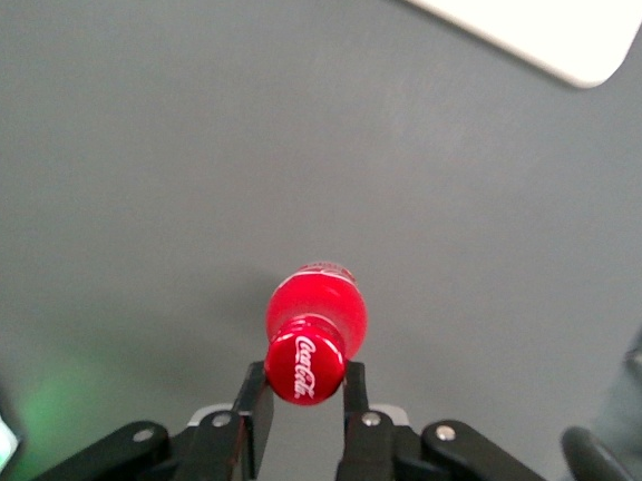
how far between the point at (213, 46) and the point at (311, 179)
Report lengths in centimeters. Leave out the unit.
17
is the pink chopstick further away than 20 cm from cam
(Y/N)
Can't see any pink chopstick.
From the camera's point of view, is the point at (594, 120) or the coke bottle farther away?
point at (594, 120)
